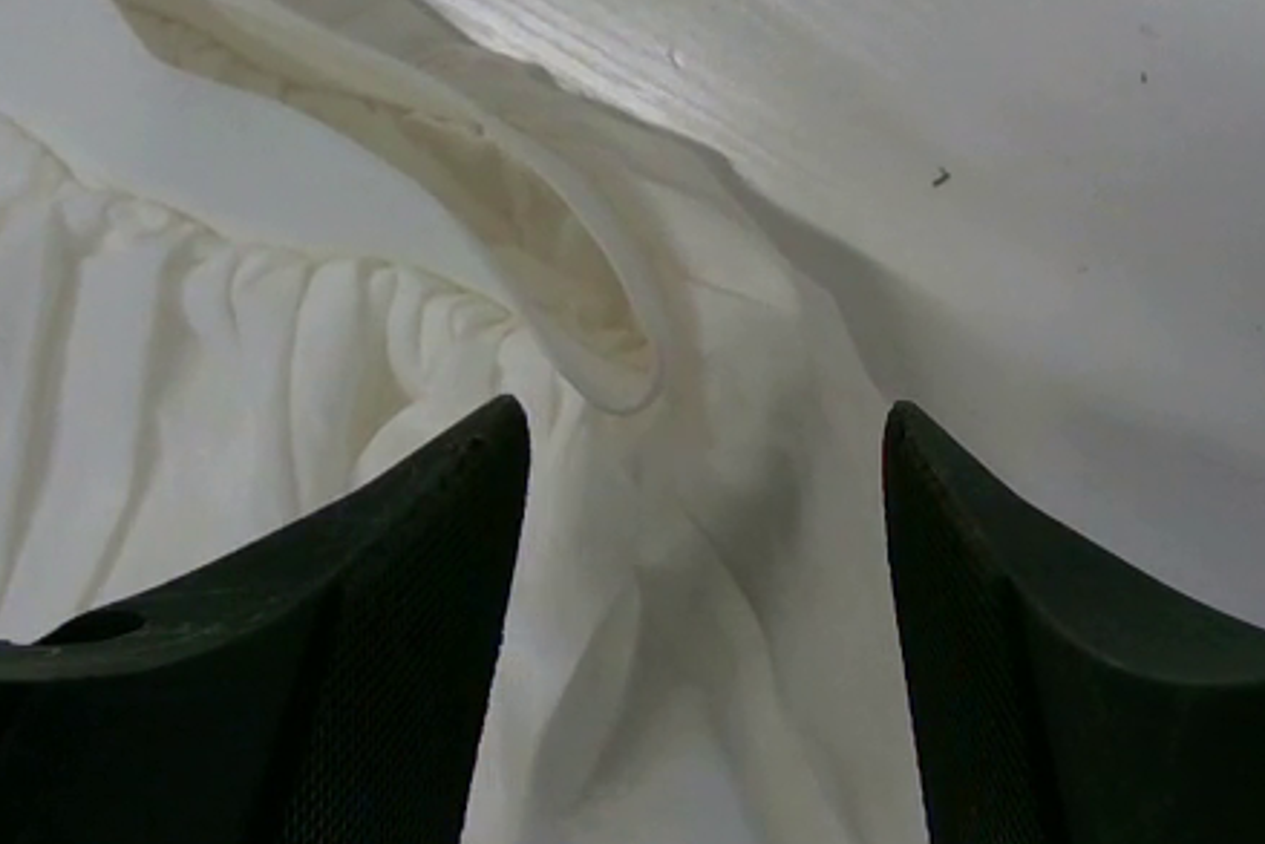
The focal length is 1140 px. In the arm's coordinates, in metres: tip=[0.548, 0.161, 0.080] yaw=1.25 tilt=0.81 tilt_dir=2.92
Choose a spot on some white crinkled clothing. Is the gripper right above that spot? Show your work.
White crinkled clothing: pixel (180, 223)
Where the gripper would land: (743, 371)
Error right in the picture ≈ -0.095 m
Error up in the picture ≈ 0.025 m
Picture right, in the arm's axes = (cos(yaw), sin(yaw)) = (cos(1.25), sin(1.25)) = (0.315, 0.949)
Picture up, in the arm's axes = (-sin(yaw), cos(yaw)) = (-0.949, 0.315)
Move = error right · picture right + error up · picture up = -0.095 · (0.315, 0.949) + 0.025 · (-0.949, 0.315) = (-0.054, -0.082) m
Goal = tip + move = (0.548, 0.161) + (-0.054, -0.082) = (0.494, 0.079) m
Length of the move = √((-0.054)² + (-0.082)²) = 0.098 m
Lined up (within 0.02 m)? 0.098 ≥ 0.02, so no
